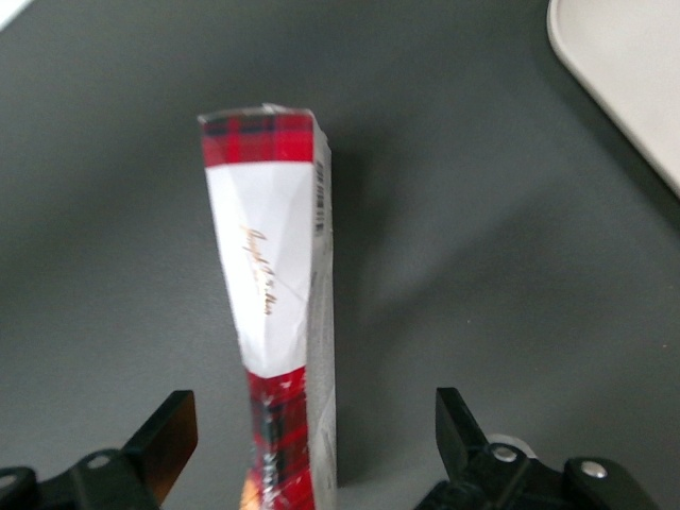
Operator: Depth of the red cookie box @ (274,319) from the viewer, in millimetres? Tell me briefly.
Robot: Estimated at 142mm.
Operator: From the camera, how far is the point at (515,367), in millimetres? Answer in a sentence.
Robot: The point at (515,367) sits about 249mm away.
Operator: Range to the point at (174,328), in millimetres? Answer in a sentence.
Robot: Its depth is about 258mm.
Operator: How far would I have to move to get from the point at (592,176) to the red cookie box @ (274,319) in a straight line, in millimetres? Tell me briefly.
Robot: approx 203mm
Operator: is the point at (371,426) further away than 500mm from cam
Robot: no
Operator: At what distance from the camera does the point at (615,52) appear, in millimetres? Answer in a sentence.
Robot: The point at (615,52) sits about 225mm away.
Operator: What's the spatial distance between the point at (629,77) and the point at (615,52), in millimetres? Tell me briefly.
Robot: Roughly 15mm in a straight line.
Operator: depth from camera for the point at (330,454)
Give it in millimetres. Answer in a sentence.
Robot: It's 222mm away.
